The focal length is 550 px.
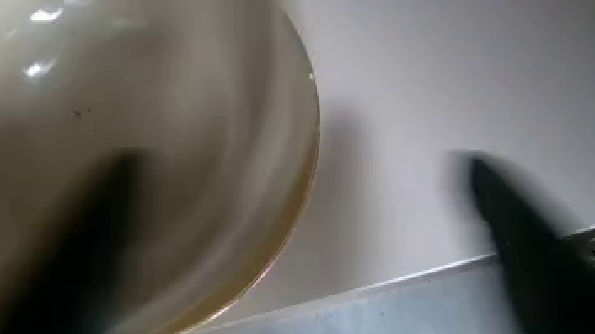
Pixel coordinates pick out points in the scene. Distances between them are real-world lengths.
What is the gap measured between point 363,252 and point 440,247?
0.027 m

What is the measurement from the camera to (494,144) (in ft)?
0.659

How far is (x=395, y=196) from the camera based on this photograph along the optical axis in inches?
7.91

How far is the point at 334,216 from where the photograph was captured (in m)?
0.202

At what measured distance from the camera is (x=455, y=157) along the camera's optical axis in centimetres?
20.1

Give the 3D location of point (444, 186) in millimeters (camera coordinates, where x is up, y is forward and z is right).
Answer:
(-7, 200, 51)

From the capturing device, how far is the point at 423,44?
20.8cm

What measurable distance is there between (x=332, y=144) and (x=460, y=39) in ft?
0.197

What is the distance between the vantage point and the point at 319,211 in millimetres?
202

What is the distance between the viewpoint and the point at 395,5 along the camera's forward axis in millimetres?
211

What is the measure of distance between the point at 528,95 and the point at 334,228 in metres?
0.083

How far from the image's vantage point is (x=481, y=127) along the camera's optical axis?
20.2 cm

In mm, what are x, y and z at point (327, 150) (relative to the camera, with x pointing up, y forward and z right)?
(6, 205, 11)

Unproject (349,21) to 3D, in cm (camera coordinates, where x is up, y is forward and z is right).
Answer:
(5.5, 21.2, 1.9)

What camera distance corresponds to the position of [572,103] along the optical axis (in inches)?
7.90

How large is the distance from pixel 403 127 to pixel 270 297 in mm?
78
